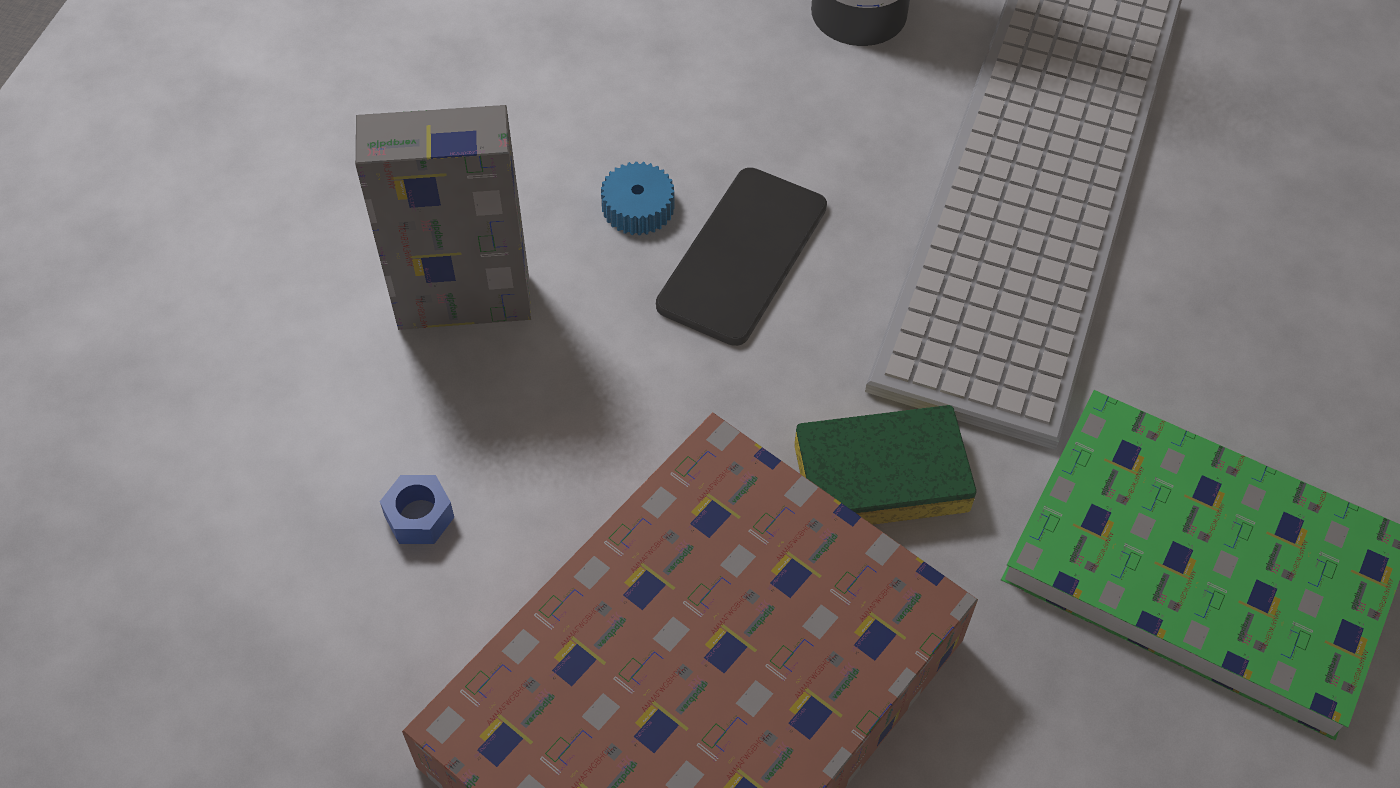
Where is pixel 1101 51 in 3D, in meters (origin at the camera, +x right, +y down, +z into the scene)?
(0.306, -0.261, 1.216)

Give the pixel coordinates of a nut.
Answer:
[412, 493]

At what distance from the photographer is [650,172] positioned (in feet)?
3.753

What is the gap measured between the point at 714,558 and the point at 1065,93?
0.492m

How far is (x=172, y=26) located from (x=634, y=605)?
641 millimetres

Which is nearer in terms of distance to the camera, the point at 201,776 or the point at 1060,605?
the point at 201,776

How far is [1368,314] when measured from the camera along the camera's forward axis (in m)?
1.108

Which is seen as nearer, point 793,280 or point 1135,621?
point 1135,621

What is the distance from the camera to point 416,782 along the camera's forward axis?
92.1cm

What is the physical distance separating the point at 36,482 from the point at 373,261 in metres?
0.265

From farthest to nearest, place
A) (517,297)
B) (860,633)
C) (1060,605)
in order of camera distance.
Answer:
(517,297) > (1060,605) > (860,633)

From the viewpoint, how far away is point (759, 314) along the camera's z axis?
3.585 ft

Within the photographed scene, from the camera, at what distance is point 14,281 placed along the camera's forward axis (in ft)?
3.640

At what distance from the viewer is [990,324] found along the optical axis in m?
1.082

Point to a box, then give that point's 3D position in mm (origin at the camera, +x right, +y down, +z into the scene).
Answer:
[702,642], at (1, 141, 905)

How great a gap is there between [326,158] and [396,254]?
0.191m

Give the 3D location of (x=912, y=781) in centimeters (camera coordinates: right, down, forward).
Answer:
(12.3, 22.4, 92.5)

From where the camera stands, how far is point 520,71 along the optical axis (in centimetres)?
122.1

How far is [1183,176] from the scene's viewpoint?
1173mm
